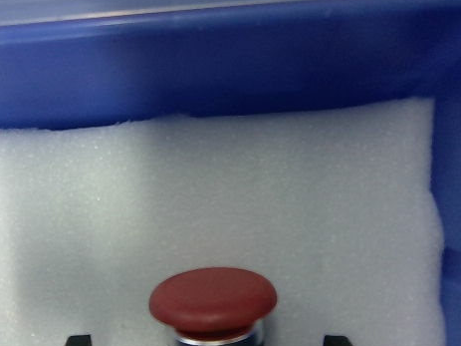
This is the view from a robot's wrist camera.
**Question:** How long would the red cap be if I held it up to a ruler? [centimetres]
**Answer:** 3.7

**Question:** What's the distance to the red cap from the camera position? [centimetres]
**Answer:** 12.9

